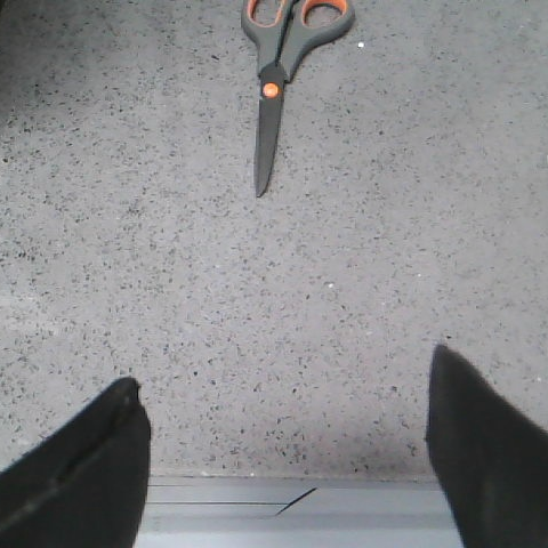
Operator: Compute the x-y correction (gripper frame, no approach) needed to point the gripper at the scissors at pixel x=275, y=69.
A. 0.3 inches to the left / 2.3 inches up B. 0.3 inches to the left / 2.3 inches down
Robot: A
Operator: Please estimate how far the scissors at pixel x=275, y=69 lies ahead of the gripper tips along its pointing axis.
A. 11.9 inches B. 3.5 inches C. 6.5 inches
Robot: A
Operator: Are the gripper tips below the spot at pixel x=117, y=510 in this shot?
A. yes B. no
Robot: B
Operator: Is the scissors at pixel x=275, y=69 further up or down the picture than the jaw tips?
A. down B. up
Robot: B
